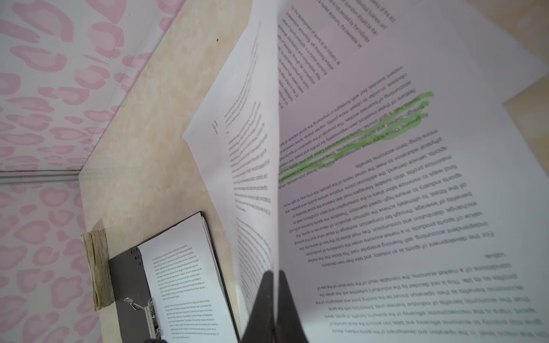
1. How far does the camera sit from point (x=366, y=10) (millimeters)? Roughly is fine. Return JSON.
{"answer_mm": 158}
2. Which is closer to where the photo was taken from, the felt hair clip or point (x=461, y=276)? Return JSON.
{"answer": null}
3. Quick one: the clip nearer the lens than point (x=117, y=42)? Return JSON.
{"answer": false}
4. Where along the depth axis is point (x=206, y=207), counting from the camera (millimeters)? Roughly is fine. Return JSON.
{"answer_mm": 287}
